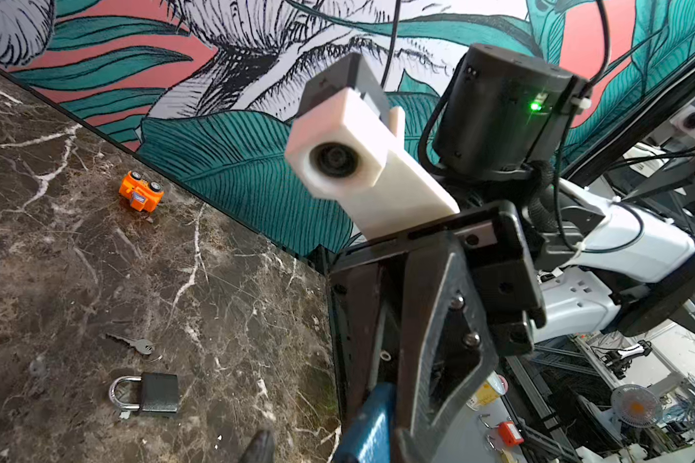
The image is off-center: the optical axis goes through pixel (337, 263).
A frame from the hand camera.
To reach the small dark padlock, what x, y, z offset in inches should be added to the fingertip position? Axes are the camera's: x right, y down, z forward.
(-5.5, 1.9, 7.1)
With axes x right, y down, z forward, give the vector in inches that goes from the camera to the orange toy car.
(-8.5, -2.7, 15.6)
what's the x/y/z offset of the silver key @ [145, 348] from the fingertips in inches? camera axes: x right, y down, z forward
(-6.4, 1.0, 8.1)
